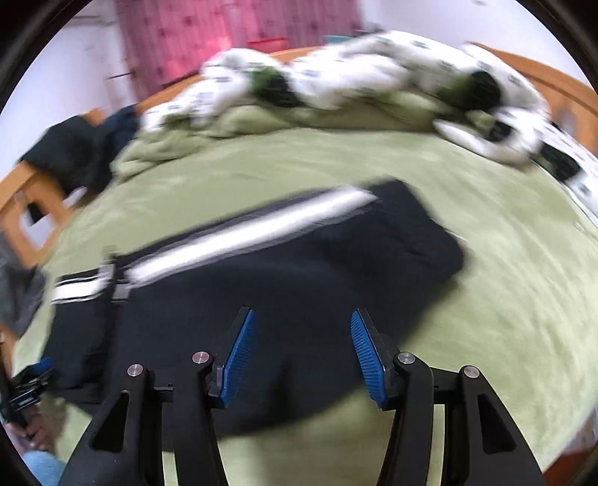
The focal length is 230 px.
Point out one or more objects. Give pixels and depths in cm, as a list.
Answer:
- rumpled quilt [374,82]: 41.1 cm
- waistband [418,224]: 20.8 cm

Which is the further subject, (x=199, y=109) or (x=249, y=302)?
(x=199, y=109)

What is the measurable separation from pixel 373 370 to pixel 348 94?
0.571m

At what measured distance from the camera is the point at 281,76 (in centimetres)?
50.7

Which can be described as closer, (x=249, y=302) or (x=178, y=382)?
(x=178, y=382)

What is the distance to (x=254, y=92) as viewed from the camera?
21.36 inches

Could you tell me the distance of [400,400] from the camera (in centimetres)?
6.1

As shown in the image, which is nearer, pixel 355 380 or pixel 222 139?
pixel 355 380

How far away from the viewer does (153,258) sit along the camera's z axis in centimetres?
28.1

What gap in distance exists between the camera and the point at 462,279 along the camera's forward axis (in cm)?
20.3

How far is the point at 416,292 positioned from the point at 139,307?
301 mm

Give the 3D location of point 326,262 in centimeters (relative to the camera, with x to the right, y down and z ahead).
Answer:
(2.2, 0.7, 22.0)

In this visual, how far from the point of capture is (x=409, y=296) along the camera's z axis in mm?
184

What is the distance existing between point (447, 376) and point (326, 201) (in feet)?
0.736

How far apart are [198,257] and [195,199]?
201mm

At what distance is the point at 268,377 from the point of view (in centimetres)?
16.3

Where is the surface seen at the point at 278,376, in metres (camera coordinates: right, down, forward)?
(-0.019, 0.095, 0.162)

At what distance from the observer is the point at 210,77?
20.22 inches
